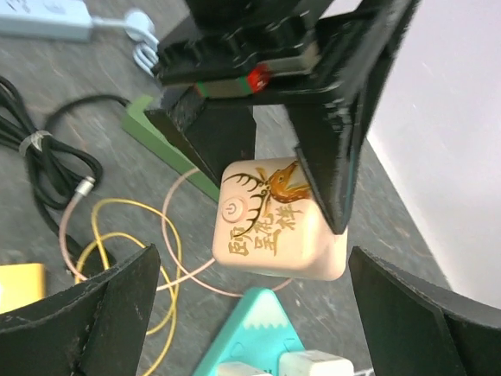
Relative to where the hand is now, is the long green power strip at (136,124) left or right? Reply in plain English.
Relative to the end effector, the long green power strip at (136,124) falls on the left.

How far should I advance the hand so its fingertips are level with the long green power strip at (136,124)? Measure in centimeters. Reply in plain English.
Depth-wise, along the approach, the long green power strip at (136,124) lies in front of the fingers by 25.1 centimeters.

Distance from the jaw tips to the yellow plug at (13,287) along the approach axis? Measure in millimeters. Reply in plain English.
In the gripper's forward direction, the gap from the tips to the yellow plug at (13,287) measures 49 millimeters.

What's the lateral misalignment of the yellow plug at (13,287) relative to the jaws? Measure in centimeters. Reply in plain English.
I need to move sideways to line up with the yellow plug at (13,287), and the move is 19.9 centimeters to the left.

